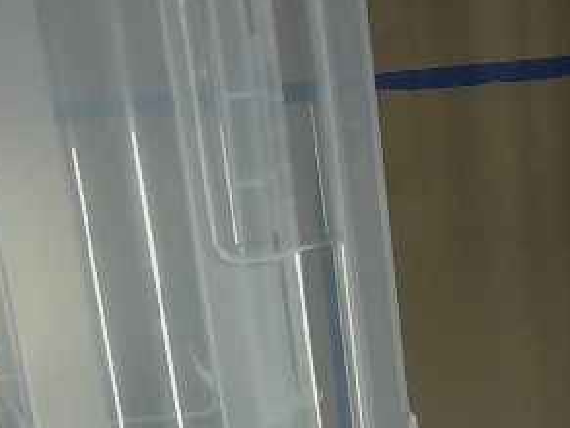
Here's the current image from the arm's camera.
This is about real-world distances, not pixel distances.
The Euclidean distance from the point at <518, 399> to the point at <436, 308> measures 7 cm.
The estimated distance from the point at <399, 226> to the point at <495, 218> is 5 cm.
The camera's distance to the point at <411, 304> comes out to 48 cm.
The point at <465, 364> is at a depth of 48 cm.
The depth of the point at <518, 399> is 48 cm.
Taking depth into account, the point at <411, 304> and the point at <465, 364> are 4 cm apart.
The estimated depth of the point at <436, 308> from the camera is 47 cm.
